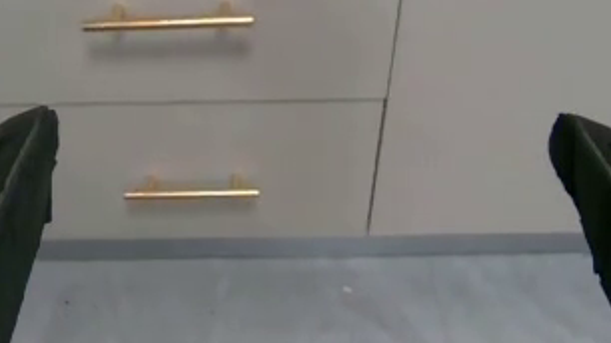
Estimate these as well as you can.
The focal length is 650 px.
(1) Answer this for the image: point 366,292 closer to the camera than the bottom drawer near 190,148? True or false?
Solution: False.
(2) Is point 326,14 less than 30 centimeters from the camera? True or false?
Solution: False.
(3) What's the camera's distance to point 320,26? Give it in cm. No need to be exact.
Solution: 62 centimeters.
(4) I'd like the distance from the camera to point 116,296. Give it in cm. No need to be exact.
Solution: 84 centimeters.
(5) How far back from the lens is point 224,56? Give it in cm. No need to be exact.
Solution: 64 centimeters.
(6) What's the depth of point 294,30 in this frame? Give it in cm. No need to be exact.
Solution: 62 centimeters.
